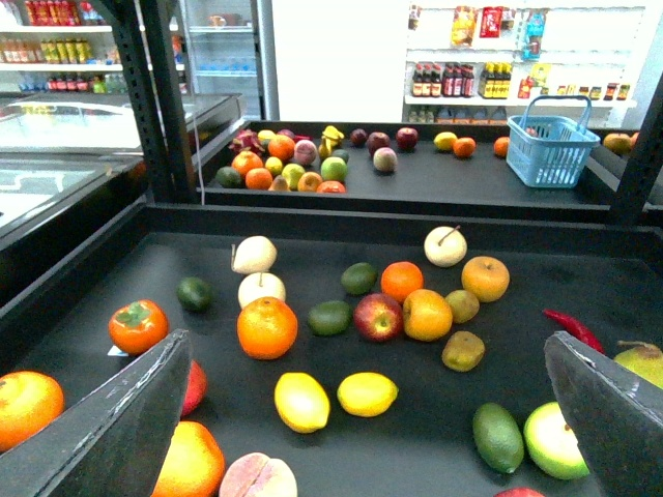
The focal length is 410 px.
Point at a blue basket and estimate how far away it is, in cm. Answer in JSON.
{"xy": [549, 151], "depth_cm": 134.5}
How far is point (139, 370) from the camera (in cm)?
8.3
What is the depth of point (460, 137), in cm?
194.5
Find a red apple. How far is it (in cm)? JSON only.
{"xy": [378, 317], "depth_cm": 66.9}
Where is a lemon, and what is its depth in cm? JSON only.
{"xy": [368, 393], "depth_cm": 55.8}
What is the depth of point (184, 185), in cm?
104.1
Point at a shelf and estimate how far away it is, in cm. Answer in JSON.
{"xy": [436, 456], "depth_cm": 52.5}
